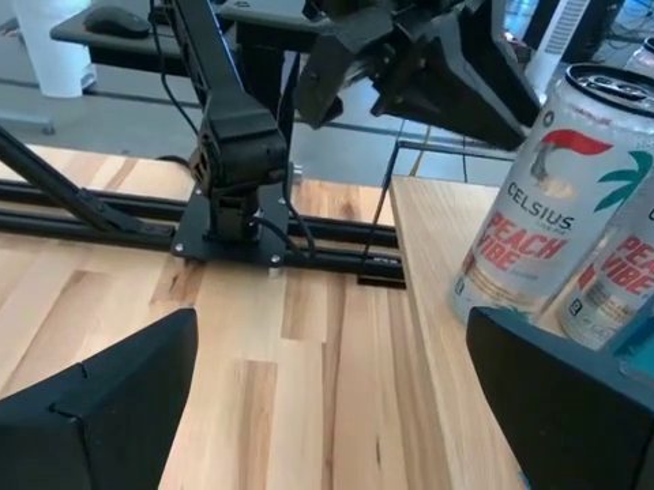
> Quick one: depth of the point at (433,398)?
10.1 inches.
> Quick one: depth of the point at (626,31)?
148.3 inches.
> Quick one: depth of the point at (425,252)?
13.7 inches.
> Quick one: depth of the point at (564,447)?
3.0 inches.
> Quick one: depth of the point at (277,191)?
22.3 inches.
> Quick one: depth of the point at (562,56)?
127.1 inches.
